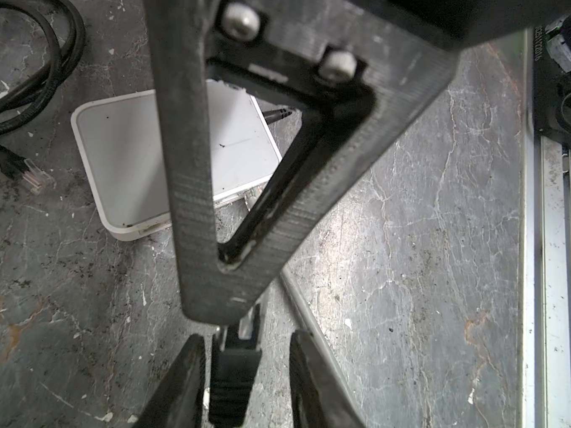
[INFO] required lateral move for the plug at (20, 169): left
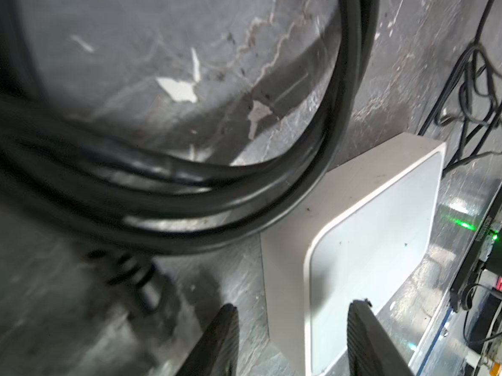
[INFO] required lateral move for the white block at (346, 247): right
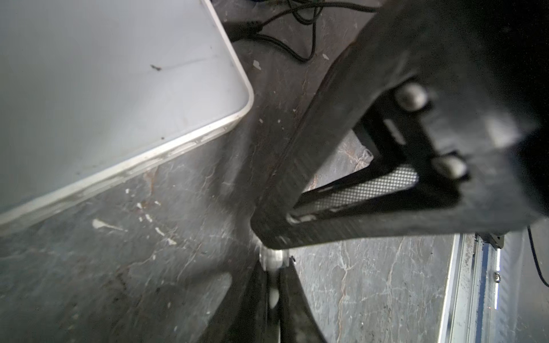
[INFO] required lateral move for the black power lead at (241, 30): left
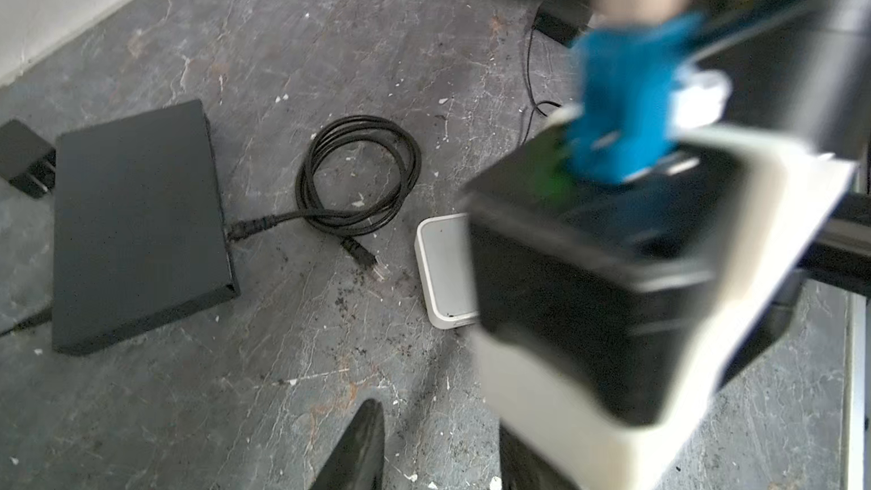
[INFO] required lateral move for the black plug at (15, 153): left
